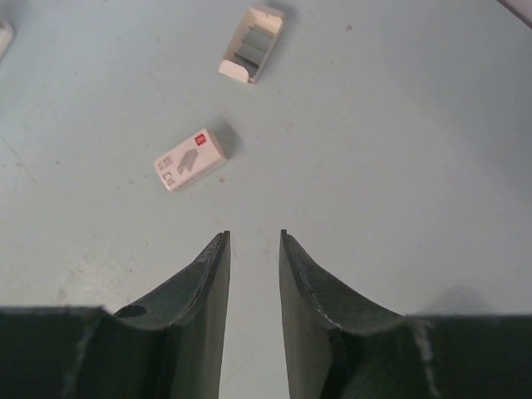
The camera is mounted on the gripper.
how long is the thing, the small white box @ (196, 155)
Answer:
5.6 cm.
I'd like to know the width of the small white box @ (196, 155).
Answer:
3.2 cm.
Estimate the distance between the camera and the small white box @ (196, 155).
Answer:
29.0 cm.
